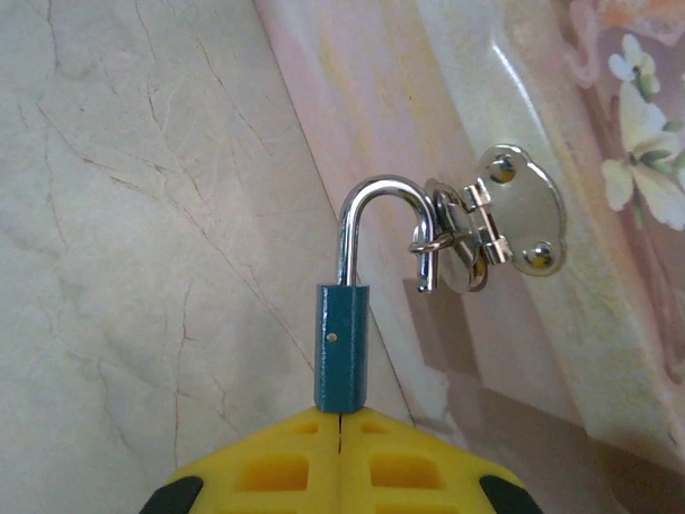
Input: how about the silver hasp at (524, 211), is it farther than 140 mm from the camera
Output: No
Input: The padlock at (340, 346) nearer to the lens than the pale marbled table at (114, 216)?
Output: Yes
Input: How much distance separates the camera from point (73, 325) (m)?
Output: 0.112 m
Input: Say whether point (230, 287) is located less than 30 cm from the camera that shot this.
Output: Yes
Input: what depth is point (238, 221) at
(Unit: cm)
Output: 13.4 cm
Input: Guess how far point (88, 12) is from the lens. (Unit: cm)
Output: 12.9 cm
